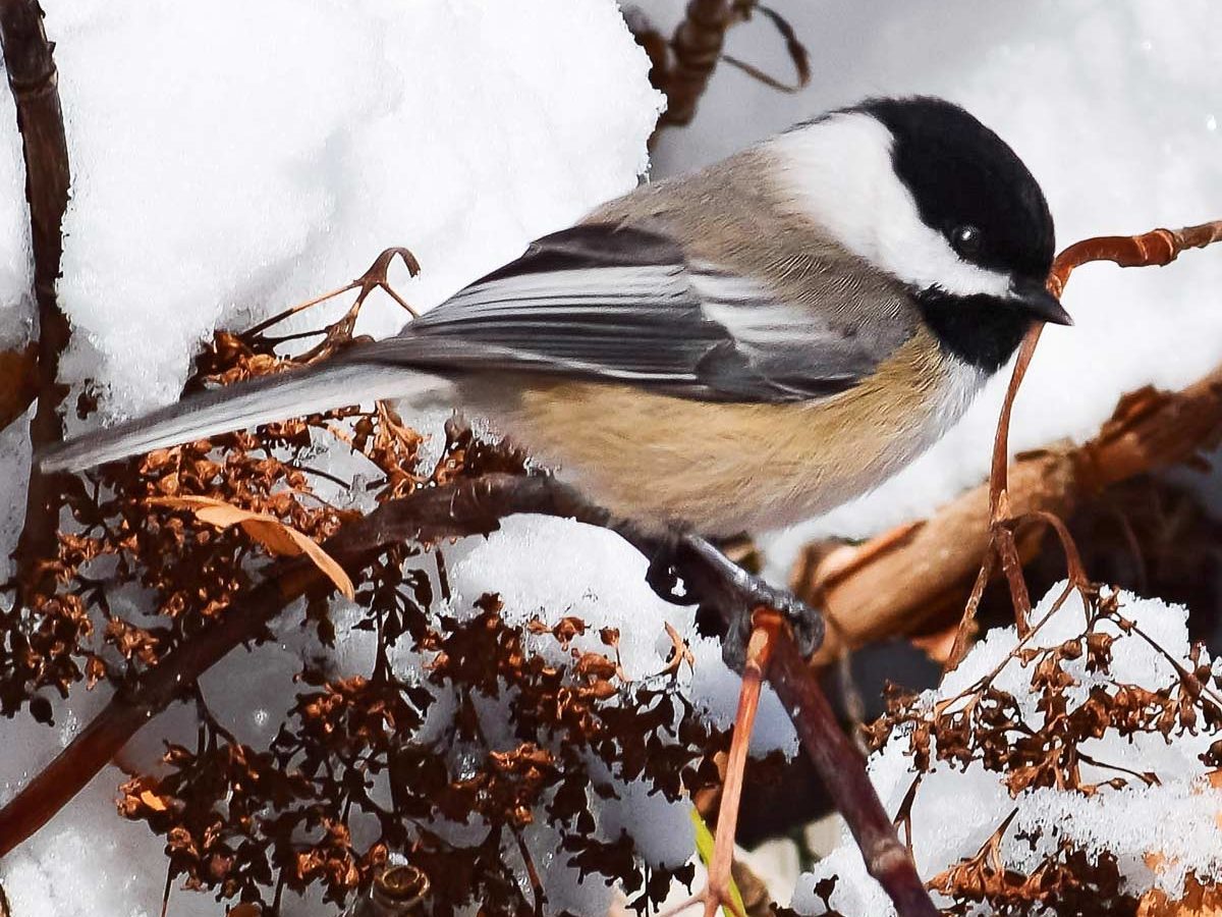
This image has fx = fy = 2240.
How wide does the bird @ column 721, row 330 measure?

The true width of the bird @ column 721, row 330 is 2.1 inches.

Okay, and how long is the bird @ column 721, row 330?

The true length of the bird @ column 721, row 330, not its pixel size, is 5.0 inches.

